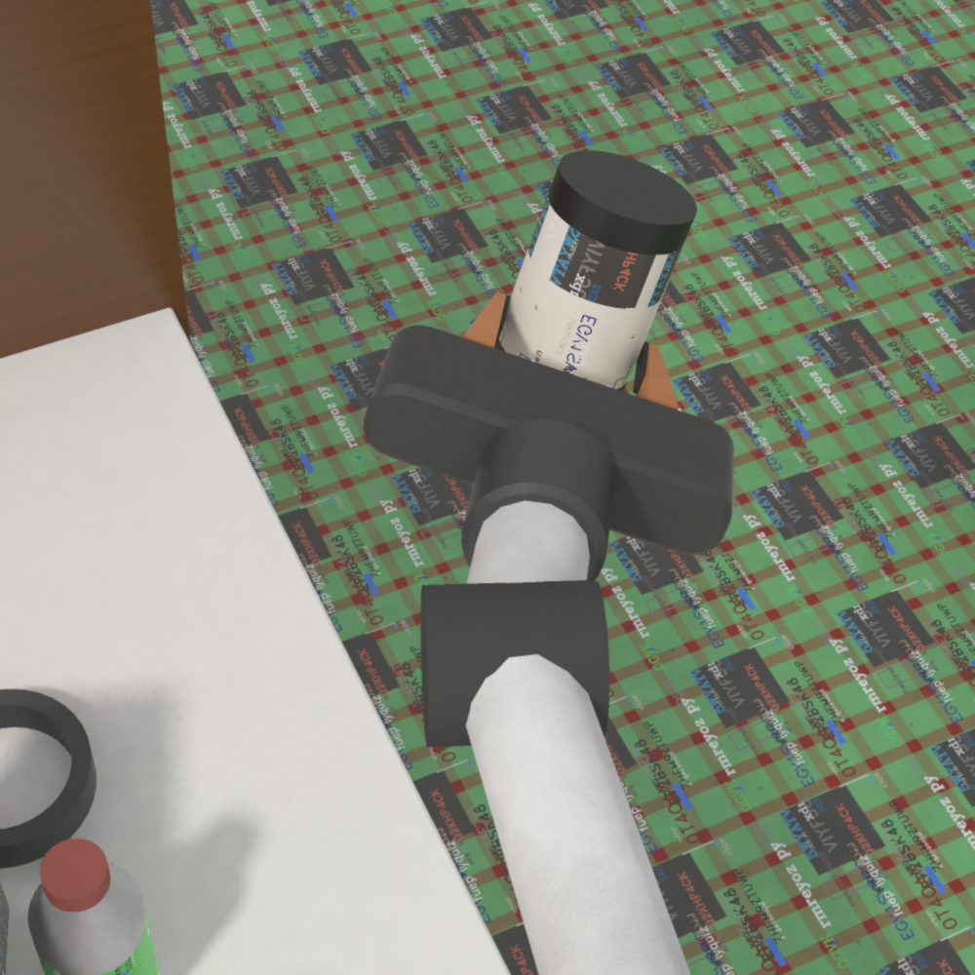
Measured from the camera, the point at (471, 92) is 2.8 metres away.
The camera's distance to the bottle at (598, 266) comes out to 0.8 metres.
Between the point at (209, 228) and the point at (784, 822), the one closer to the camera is the point at (784, 822).
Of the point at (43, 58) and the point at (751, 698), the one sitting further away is the point at (751, 698).
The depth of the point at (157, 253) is 1.2 metres.
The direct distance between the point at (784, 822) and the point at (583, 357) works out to 1.3 metres.
